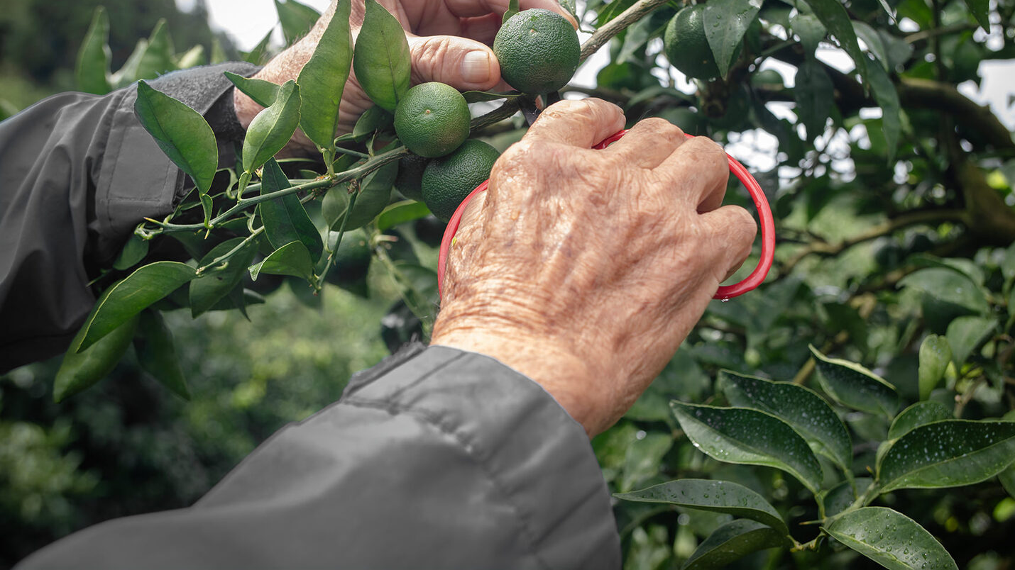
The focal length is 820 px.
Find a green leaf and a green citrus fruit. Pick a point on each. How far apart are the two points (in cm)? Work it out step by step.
Green leaf: at (710, 498), depth ≈ 39.2 cm
Green citrus fruit: at (537, 50), depth ≈ 38.5 cm
Difference across the image ≈ 23.0 cm
Depth difference = 39.2 − 38.5 = 0.7 cm
Distance = √(difference across the image² + depth difference²) = √(23.0² + 0.7²) = 23.0 cm
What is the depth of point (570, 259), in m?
0.351
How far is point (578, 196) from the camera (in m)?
0.365
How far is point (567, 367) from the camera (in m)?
0.328
